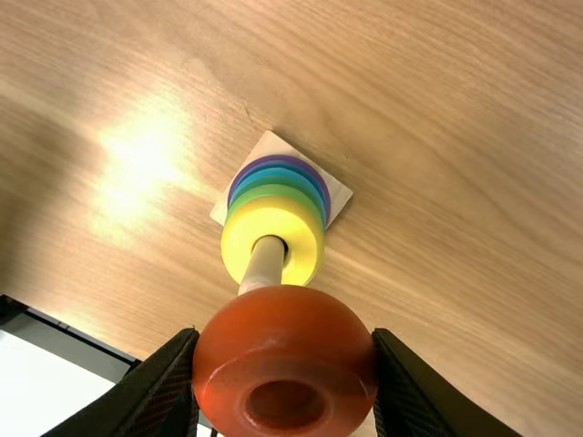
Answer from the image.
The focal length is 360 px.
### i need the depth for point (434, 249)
12.0in

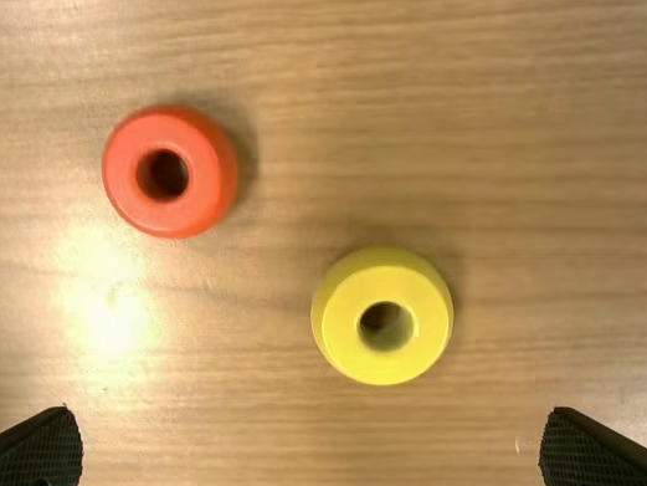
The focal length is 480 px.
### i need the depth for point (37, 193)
6.7in

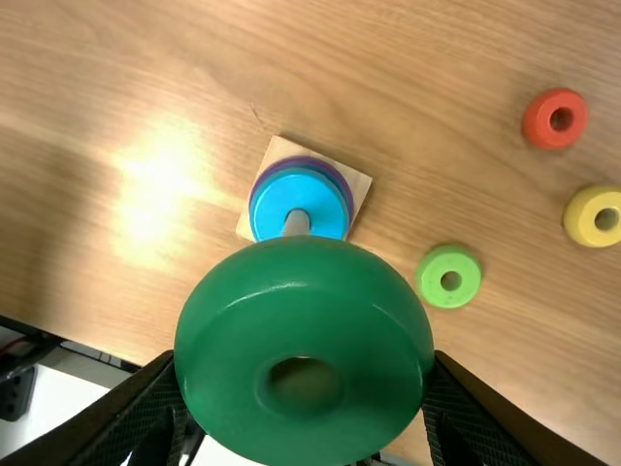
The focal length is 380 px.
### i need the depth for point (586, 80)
11.1in

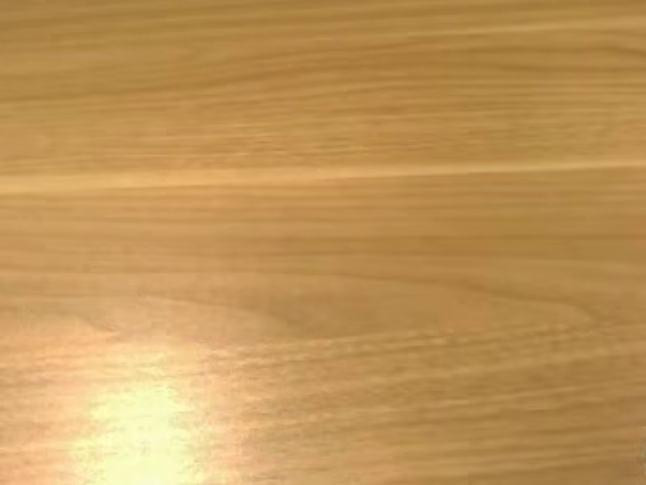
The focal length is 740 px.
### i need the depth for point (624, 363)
9.7in

